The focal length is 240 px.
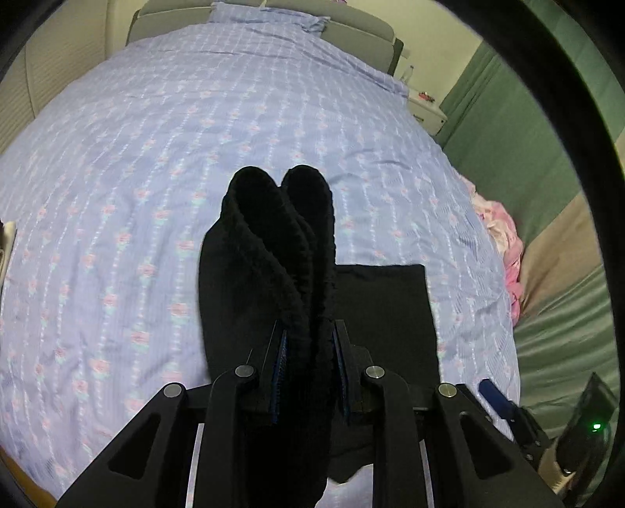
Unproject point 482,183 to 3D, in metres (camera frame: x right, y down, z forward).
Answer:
(1.019, -0.480, 1.086)

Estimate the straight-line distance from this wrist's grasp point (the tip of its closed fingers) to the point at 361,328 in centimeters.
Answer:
19.4

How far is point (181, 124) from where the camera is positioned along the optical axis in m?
0.38

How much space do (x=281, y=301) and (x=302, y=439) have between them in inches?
2.72

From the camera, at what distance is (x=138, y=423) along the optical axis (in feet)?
0.15

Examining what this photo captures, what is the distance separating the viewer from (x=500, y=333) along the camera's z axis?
391 millimetres

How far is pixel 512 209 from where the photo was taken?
35.10 inches

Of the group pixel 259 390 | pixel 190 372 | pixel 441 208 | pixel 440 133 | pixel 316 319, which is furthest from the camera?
pixel 440 133

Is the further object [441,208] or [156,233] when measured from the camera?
[441,208]

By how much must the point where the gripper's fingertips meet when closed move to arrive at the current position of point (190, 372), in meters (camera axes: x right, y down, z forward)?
(-0.133, 0.085, 0.096)

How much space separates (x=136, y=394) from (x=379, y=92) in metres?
1.25

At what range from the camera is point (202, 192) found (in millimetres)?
326

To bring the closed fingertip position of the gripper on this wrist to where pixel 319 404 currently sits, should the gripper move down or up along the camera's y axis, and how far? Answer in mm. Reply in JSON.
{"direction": "down", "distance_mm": 30}

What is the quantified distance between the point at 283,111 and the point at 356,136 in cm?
18.7

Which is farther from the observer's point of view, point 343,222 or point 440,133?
point 440,133

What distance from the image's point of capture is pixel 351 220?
386 millimetres

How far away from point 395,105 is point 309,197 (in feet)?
3.27

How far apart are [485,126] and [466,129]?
0.602ft

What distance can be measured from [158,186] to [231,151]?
0.478 ft

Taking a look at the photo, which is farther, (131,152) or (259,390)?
(131,152)

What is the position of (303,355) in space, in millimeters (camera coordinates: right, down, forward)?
(-3, 40, 102)

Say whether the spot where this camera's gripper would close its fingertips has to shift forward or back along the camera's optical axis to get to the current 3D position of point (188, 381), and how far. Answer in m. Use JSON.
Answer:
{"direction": "forward", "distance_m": 0.091}

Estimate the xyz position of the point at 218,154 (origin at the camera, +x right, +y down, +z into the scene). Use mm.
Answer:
(-160, -195, 368)

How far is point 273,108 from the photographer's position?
0.48m

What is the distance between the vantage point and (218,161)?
361 millimetres

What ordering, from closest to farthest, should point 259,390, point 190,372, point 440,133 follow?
point 259,390, point 190,372, point 440,133

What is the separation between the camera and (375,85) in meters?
0.91
